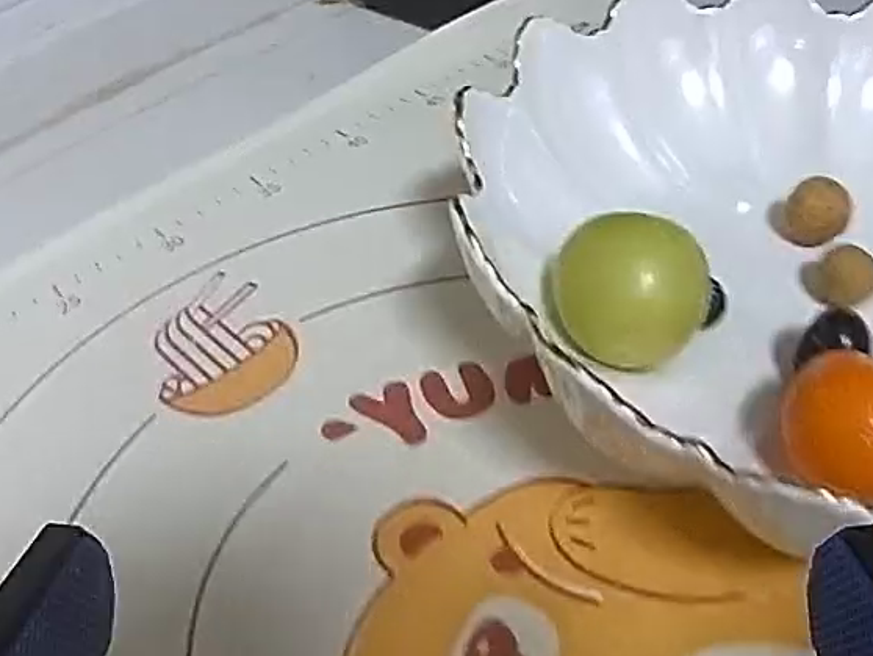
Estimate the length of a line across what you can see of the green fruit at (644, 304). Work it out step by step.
True span ≈ 4.9 cm
Edges: (572, 232), (685, 344)
Span in the image = √((685 − 572)² + (344 − 232)²) = 159 px
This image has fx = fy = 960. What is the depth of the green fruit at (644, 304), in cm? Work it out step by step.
Distance = focal length × true span ÷ span in the image = 960 × 4.9 ÷ 159 = 29.6 cm
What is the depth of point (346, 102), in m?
0.46
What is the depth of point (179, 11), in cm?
48.4
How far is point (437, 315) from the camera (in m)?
0.34
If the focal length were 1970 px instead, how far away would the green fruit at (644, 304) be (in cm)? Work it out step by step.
Distance = focal length × true span ÷ span in the image = 1970 × 4.9 ÷ 159 = 60.7 cm
